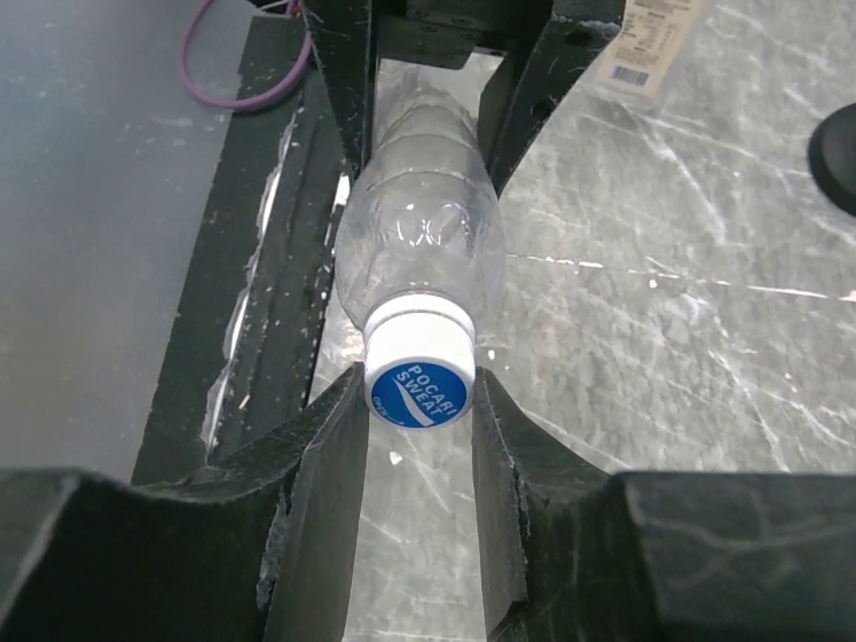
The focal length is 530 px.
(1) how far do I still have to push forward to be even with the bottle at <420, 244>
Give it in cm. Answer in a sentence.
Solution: Measured along the approach axis, the fingertips are short of the bottle at <420, 244> by 3.4 centimeters.
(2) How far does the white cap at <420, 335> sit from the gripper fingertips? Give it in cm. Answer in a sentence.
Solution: The separation between the fingertips and the white cap at <420, 335> measures 2.3 centimeters.
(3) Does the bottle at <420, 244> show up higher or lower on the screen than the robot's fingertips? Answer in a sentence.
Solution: In the 2D image, the bottle at <420, 244> appears higher than the robot's fingertips.
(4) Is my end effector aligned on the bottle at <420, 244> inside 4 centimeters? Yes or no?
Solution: yes
